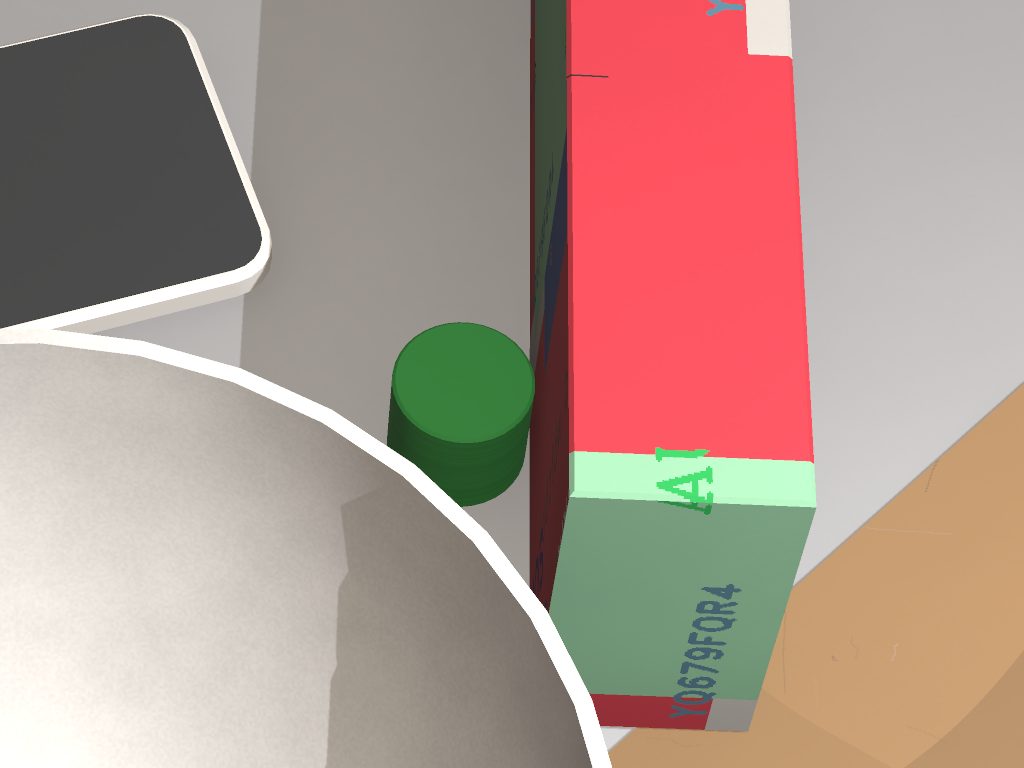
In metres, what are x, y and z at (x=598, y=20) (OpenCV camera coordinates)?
(0.016, -0.065, 0.581)

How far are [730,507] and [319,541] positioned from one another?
0.239 feet

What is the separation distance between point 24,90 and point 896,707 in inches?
8.50

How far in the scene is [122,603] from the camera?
22.51 inches

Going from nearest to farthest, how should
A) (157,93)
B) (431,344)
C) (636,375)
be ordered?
(636,375) < (431,344) < (157,93)

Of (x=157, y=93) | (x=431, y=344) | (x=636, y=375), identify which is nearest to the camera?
(x=636, y=375)

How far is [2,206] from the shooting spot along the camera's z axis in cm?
64.3

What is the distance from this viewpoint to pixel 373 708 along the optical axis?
558 millimetres

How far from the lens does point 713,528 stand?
0.536 meters

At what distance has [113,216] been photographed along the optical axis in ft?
2.111

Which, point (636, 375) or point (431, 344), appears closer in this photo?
point (636, 375)

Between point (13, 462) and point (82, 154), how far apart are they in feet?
0.361

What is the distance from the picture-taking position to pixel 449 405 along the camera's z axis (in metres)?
0.606

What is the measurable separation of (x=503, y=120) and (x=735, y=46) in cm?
10.3

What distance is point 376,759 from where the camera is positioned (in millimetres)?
559

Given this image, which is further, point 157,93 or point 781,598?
point 157,93

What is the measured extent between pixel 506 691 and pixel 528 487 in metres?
0.099

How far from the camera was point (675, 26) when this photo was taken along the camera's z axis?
1.909ft

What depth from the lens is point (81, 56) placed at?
0.664 m

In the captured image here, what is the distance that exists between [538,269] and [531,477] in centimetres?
4.1

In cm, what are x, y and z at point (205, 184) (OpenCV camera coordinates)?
(-6.2, -4.0, 64.9)

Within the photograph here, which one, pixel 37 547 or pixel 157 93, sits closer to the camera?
pixel 37 547

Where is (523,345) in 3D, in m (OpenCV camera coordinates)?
(0.002, -0.008, 0.644)
